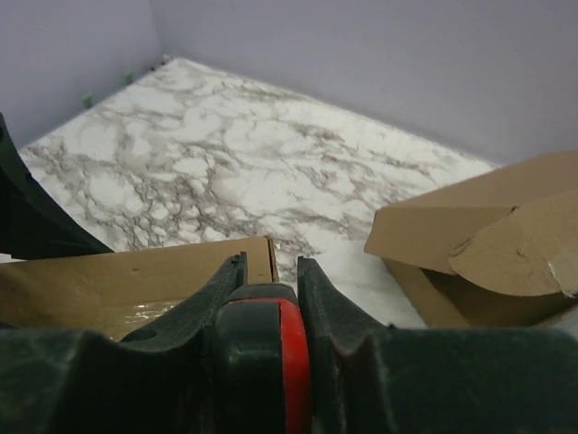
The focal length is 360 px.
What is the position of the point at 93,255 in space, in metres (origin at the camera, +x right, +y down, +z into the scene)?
(-0.122, 0.024, 0.225)

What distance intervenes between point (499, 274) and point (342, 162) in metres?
0.35

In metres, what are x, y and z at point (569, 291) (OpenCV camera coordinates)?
(0.172, 0.046, 0.218)

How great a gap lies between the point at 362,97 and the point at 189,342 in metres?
0.62

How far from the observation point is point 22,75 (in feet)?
1.98

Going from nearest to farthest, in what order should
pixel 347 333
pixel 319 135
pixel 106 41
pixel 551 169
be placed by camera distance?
1. pixel 347 333
2. pixel 551 169
3. pixel 319 135
4. pixel 106 41

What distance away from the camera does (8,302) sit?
0.21 meters

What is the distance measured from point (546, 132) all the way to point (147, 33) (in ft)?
2.52

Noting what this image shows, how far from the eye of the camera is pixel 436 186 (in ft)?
1.73

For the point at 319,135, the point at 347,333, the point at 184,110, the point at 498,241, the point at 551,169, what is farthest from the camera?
the point at 184,110

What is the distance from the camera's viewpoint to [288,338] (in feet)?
0.27

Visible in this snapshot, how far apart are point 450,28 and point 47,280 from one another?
53.8 cm

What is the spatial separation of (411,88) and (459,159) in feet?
0.44

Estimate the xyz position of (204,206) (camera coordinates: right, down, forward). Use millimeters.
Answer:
(-117, -14, 506)

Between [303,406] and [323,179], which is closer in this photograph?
[303,406]

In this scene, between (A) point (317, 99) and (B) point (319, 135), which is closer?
(B) point (319, 135)

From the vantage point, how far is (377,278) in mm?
430

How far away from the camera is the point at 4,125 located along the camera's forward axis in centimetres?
18.1

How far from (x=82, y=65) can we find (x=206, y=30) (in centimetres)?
24.4

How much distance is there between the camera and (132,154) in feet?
1.90

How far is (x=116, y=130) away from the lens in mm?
621

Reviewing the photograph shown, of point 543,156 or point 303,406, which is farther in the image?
point 543,156

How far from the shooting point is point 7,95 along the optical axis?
0.60 metres
